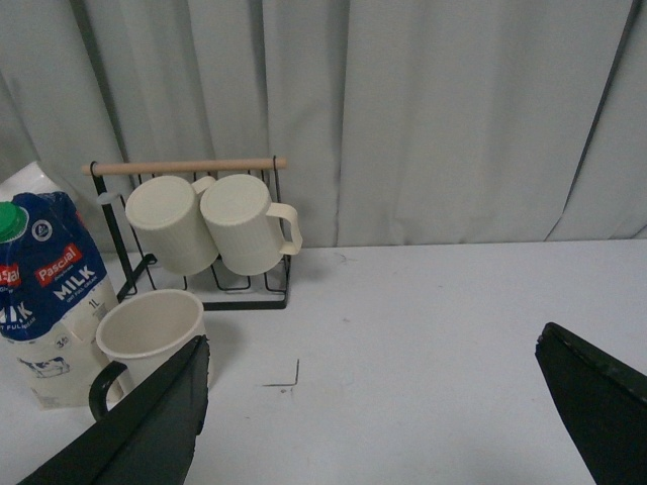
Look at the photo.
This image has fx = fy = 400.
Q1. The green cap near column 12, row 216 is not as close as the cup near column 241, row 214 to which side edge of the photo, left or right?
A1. right

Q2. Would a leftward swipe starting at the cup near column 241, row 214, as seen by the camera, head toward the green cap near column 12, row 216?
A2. yes

